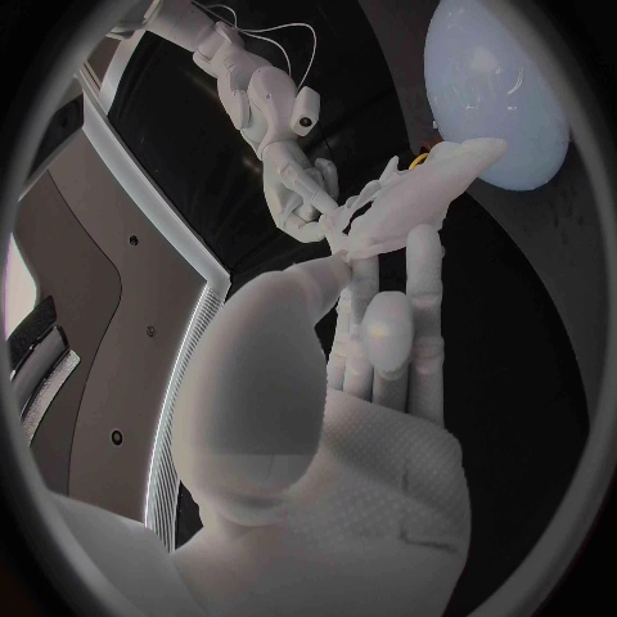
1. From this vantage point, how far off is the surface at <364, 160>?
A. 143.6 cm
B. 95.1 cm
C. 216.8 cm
B
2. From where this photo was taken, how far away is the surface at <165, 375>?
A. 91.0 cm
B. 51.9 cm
A
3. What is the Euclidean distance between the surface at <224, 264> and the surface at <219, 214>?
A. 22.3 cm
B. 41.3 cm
B
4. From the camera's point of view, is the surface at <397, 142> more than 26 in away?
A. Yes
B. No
A
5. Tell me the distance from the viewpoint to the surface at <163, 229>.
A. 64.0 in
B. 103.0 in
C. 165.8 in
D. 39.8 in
D
